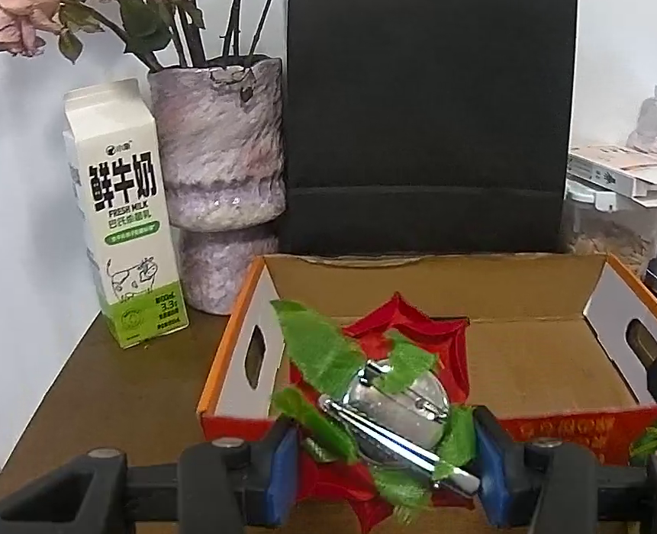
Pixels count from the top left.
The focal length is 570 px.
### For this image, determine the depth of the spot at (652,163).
0.494 metres

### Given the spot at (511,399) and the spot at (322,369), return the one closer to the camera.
The spot at (322,369)

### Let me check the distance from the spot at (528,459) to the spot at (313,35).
0.428 metres

